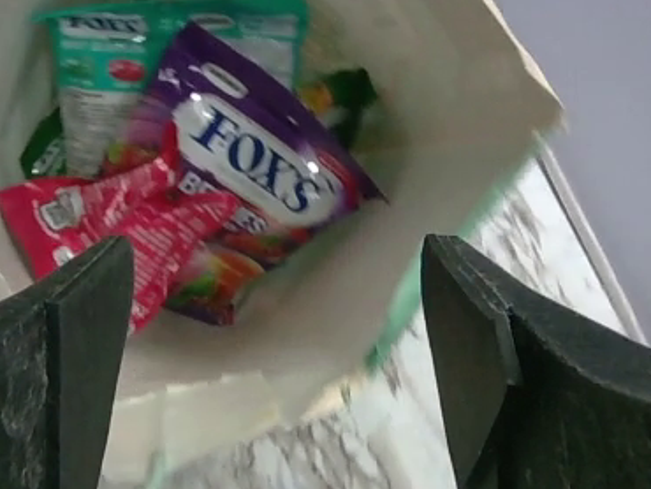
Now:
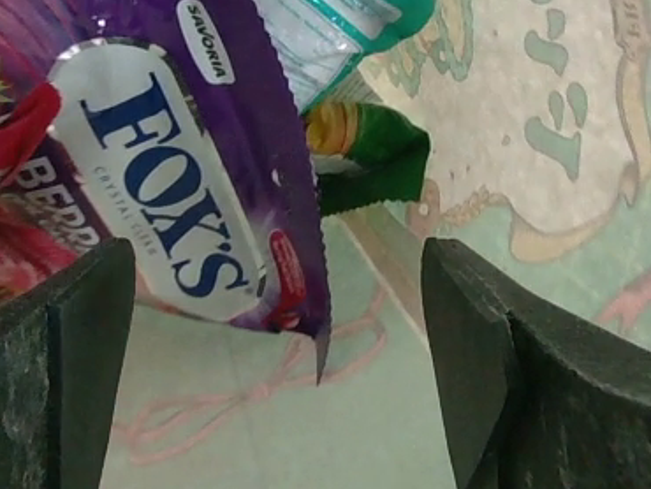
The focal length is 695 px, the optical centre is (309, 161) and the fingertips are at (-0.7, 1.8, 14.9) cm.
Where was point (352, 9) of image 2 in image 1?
[276, 29]
